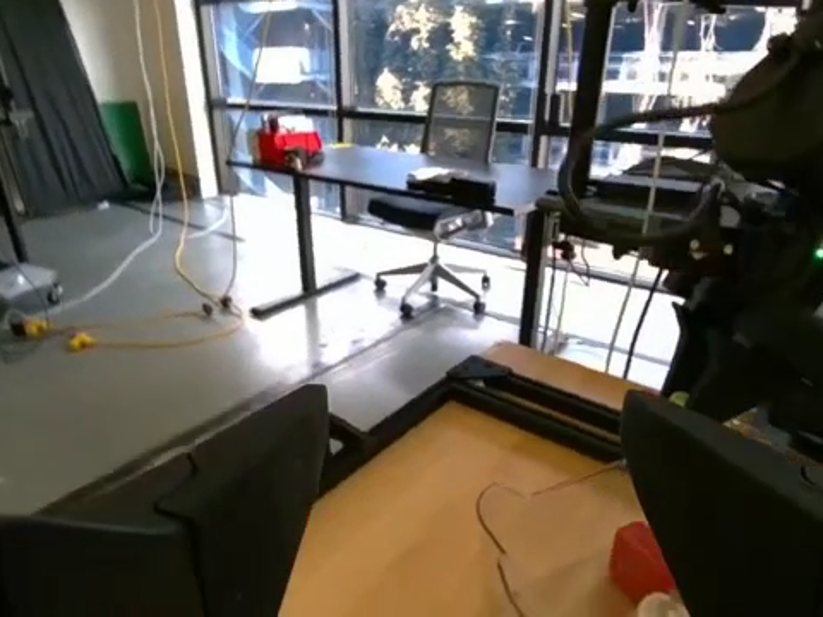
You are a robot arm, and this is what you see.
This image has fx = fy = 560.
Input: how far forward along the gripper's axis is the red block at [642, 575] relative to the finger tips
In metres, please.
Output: 0.221 metres
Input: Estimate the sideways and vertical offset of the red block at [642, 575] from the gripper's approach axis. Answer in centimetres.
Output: right: 15.3 centimetres, down: 26.5 centimetres
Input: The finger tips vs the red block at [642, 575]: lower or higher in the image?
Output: higher
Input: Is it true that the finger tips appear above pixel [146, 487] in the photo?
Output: yes
